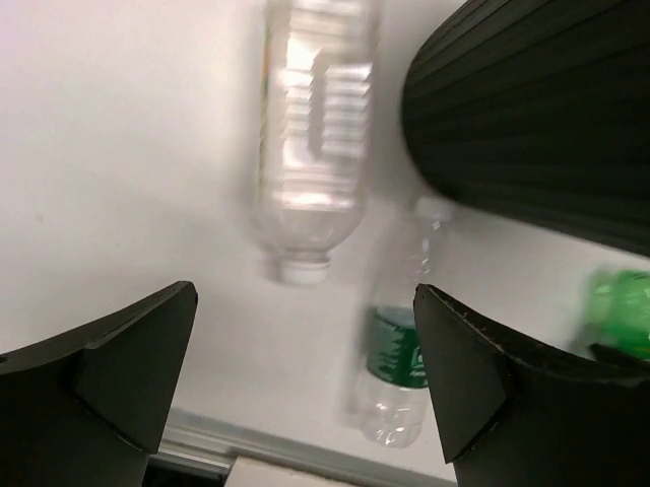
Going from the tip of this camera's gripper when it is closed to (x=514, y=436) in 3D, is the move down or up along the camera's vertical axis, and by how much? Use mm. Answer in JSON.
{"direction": "down", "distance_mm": 19}

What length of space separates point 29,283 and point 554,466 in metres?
0.379

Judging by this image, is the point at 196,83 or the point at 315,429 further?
the point at 315,429

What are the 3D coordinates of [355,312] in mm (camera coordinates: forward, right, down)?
(387, 37, 64)

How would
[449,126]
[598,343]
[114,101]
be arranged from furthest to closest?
1. [598,343]
2. [114,101]
3. [449,126]

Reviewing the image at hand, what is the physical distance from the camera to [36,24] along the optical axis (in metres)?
0.294

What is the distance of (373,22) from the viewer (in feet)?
0.898

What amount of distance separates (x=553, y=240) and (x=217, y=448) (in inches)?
15.80

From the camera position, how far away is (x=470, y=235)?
1.296ft

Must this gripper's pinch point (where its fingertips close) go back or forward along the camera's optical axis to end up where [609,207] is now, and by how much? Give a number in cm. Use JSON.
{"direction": "forward", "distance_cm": 2.1}

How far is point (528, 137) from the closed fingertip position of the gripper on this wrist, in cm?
14.0

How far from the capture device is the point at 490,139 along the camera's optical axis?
0.758 ft

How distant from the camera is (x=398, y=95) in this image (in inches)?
14.04

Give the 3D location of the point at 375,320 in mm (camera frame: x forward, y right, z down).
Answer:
(366, 53, 67)

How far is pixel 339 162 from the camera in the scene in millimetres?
281

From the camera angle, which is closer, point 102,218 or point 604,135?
point 604,135

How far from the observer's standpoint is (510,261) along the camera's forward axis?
1.341 feet

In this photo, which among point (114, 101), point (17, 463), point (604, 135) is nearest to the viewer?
point (17, 463)

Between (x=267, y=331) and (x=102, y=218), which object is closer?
(x=102, y=218)

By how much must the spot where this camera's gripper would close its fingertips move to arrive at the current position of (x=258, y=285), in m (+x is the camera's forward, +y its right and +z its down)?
(0.214, -0.048, 0.018)

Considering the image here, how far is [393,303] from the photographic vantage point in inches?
15.45

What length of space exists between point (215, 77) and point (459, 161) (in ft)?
0.670

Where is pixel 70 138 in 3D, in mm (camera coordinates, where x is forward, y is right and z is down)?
(312, -195, -86)

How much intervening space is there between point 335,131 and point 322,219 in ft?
0.204

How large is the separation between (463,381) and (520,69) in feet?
0.537

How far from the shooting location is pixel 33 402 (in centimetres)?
6.7

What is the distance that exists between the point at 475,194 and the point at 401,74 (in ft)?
0.444
